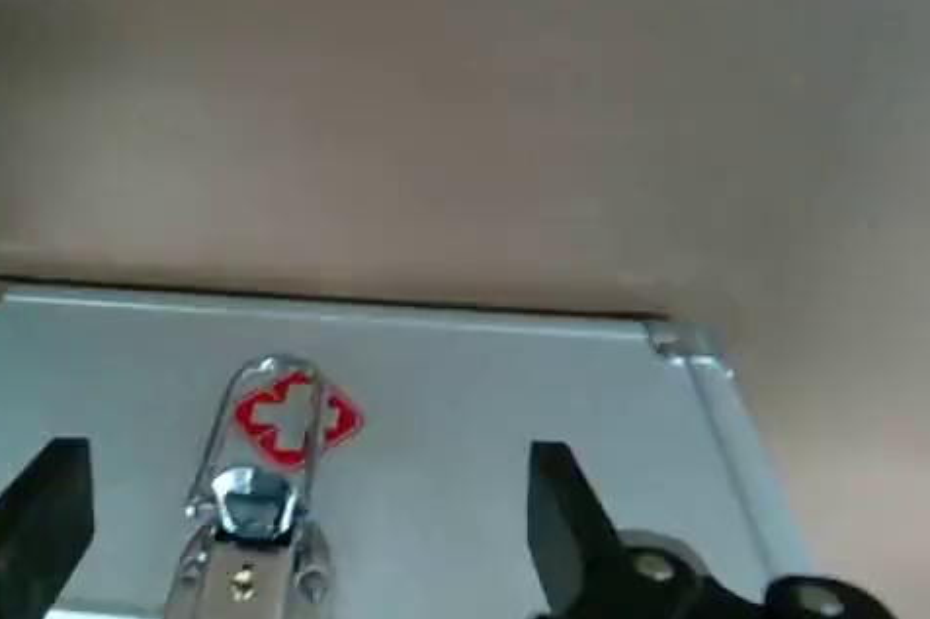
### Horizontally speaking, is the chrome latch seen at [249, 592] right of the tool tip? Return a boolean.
False

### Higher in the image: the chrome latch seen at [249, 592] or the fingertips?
The fingertips

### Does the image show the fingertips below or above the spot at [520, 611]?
Above

